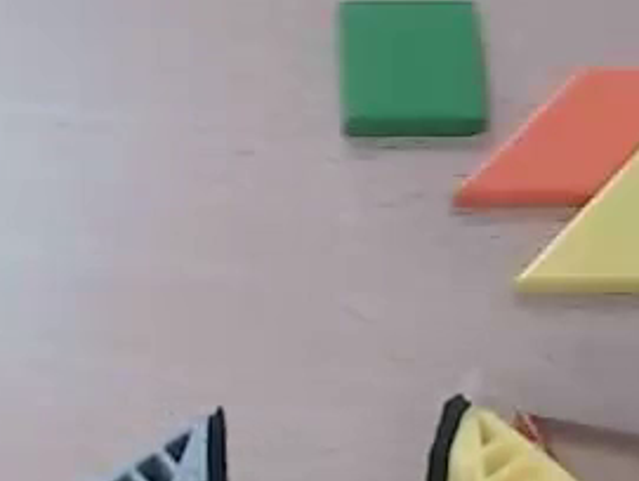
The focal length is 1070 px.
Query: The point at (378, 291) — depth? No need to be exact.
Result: I'd say 10in.
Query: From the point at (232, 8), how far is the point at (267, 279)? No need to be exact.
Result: That's roughly 3in.
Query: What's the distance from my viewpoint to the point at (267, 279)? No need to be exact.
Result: Maybe 10in.
